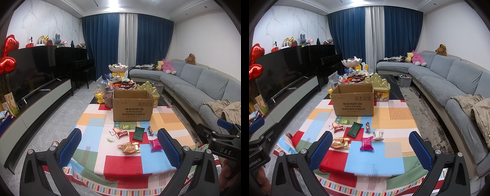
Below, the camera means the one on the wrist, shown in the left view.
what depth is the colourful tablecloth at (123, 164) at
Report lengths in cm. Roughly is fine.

31 cm

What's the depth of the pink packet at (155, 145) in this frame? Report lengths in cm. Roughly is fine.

37 cm

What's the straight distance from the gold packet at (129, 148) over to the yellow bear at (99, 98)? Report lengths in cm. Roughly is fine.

49 cm

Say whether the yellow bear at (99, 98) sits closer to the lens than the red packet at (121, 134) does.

no

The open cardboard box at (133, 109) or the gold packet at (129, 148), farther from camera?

the open cardboard box

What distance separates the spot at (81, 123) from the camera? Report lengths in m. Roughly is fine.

0.53 m

